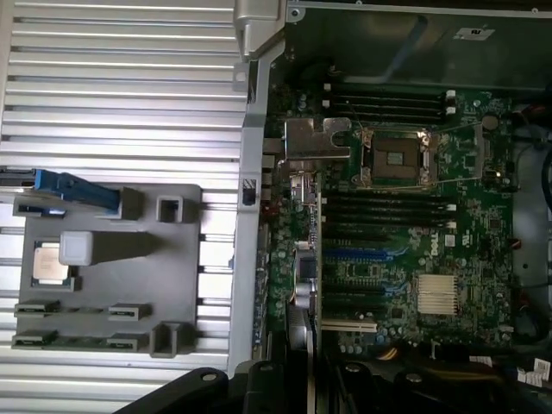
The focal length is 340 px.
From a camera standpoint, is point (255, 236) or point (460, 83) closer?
point (255, 236)

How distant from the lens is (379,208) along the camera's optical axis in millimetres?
401

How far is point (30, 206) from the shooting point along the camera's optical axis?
0.394 meters

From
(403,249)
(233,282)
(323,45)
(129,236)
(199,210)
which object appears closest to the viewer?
(233,282)

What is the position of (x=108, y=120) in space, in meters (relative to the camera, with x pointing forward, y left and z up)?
(0.440, 0.218, 0.118)

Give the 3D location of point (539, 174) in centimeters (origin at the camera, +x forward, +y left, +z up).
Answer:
(40.5, -31.9, 4.4)

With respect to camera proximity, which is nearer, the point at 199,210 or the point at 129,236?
the point at 129,236

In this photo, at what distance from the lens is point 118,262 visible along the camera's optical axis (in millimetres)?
417

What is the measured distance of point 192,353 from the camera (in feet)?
1.353

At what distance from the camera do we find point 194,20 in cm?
44.6

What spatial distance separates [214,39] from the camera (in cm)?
44.4

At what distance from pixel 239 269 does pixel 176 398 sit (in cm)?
16.9

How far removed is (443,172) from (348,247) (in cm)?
14.6

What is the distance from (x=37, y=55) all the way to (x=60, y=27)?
49 mm

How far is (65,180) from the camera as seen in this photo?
0.952ft

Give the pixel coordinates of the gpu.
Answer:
(314,258)

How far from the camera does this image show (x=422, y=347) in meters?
0.388

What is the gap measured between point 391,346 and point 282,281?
0.144 meters
